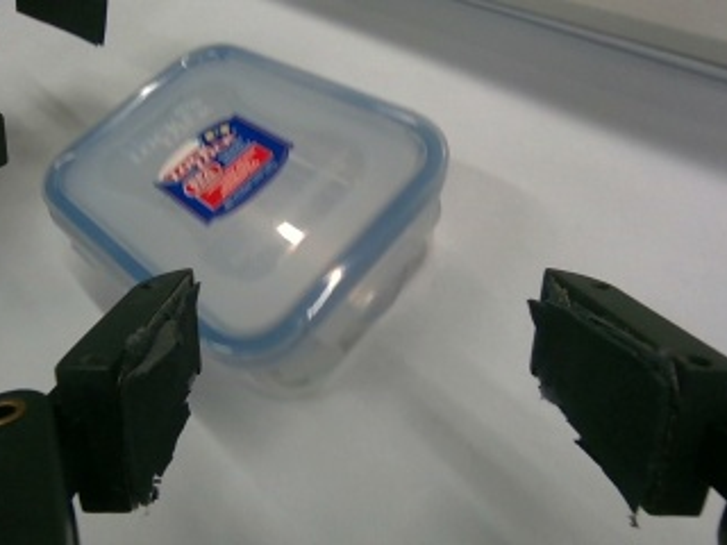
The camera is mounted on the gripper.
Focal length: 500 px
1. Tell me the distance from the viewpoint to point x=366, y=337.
About 0.170 metres.
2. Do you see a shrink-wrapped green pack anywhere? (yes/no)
No.
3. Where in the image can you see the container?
x=253, y=194
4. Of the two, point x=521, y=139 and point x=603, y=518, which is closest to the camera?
Point x=603, y=518.
